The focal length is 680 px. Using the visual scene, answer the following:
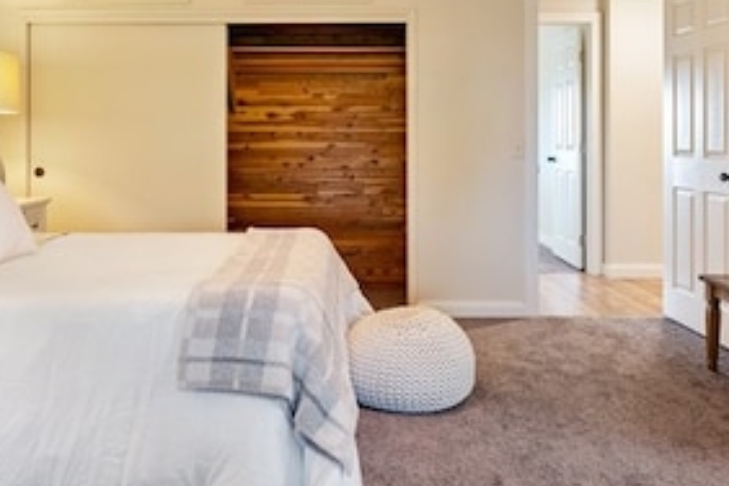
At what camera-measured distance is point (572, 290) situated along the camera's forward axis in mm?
5252

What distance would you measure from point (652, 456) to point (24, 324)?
210cm

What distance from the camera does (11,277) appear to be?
2.05 m

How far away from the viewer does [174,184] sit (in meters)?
4.25

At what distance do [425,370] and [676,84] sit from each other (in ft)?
8.26

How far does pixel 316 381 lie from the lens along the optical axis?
175cm

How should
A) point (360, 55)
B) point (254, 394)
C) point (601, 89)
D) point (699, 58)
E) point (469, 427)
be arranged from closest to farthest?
point (254, 394) < point (469, 427) < point (699, 58) < point (360, 55) < point (601, 89)

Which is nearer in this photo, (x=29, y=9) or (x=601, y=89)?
(x=29, y=9)

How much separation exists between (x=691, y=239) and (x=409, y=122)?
1728mm

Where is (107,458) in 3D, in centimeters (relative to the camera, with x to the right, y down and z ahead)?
(-65, 53, 177)

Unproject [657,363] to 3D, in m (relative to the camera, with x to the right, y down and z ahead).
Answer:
(1.42, 0.55, 3.59)

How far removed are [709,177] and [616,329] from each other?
3.30 feet

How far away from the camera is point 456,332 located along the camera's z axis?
9.90ft

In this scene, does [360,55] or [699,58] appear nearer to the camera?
[699,58]

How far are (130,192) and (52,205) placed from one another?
1.64ft

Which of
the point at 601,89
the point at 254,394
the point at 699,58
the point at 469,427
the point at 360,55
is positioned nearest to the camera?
the point at 254,394

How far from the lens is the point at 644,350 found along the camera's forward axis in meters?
3.80

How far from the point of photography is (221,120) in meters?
4.18

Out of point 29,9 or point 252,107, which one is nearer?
point 29,9

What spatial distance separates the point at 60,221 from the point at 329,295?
108 inches

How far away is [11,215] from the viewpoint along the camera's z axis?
2.46m

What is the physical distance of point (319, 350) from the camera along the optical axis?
1779mm

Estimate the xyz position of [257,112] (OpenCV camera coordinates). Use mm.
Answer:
(-797, -970, 4865)
